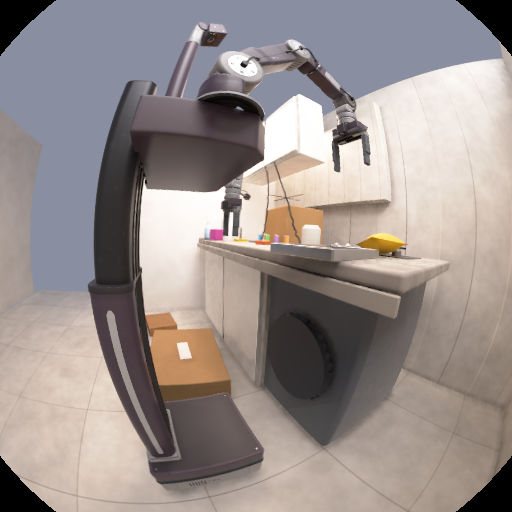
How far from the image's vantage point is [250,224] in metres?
2.714

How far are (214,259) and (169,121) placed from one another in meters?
1.706

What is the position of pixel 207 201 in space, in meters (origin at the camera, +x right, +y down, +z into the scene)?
(-0.624, -0.701, 2.401)

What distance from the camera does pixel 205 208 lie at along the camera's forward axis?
2401 mm

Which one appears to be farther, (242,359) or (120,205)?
(242,359)

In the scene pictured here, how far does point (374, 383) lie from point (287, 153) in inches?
67.63

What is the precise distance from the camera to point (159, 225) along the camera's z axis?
2.162 metres

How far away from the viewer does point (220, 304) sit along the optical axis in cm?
174.3

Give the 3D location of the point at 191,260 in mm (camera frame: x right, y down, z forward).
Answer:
(-819, 57, 2395)

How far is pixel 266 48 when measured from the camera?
0.289 m

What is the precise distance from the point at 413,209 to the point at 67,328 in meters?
3.466

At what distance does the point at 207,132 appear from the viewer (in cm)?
27.0

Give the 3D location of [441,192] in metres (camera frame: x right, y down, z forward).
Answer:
(1.358, -0.465, 0.919)

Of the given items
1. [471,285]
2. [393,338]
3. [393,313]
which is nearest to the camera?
[393,313]

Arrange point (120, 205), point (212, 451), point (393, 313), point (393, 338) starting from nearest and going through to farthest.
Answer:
1. point (120, 205)
2. point (393, 313)
3. point (212, 451)
4. point (393, 338)

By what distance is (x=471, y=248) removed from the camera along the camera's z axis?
29.03 inches

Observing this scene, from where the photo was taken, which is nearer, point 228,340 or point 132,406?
point 132,406

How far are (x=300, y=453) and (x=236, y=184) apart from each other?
1309 mm

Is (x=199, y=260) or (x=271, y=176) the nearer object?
(x=271, y=176)

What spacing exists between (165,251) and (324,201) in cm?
192.6

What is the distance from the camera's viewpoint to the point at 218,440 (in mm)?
505

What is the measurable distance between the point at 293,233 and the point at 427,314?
1322mm

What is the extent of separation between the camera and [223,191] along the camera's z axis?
2.481 m
